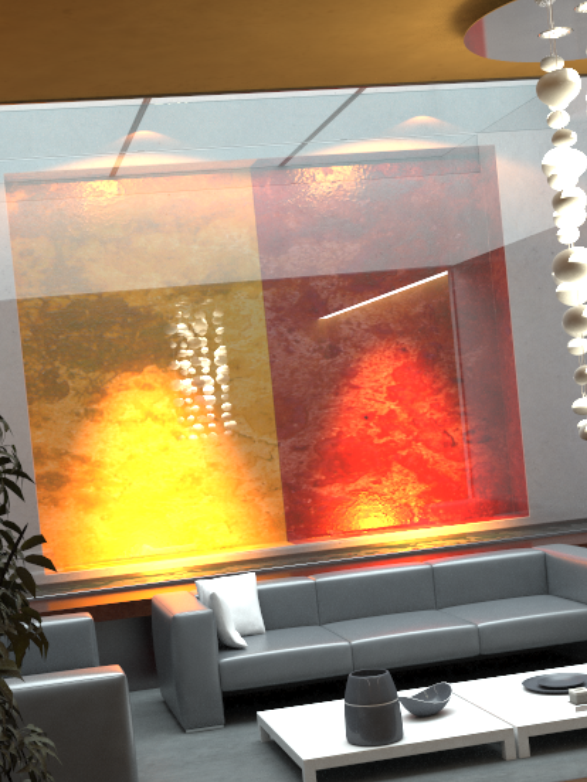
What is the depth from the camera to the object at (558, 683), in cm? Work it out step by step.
Edges: (536, 684), (586, 682)
Physical size across the line of sight ~ 25.6 cm
Size in the image = sqrt((586 - 536)**2 + (684 - 682)**2) = 50 px
Focal length ~ 1260 px
Distance from the camera = focal length * physical size / size in the image = 1260 * 25.6 / 50 = 645.1 cm
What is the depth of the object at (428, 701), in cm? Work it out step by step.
Edges: (403, 706), (451, 688)
Physical size across the line of sight ~ 25.3 cm
Size in the image = sqrt((451 - 403)**2 + (706 - 688)**2) = 51 px
Distance from the camera = focal length * physical size / size in the image = 1260 * 25.3 / 51 = 625.1 cm
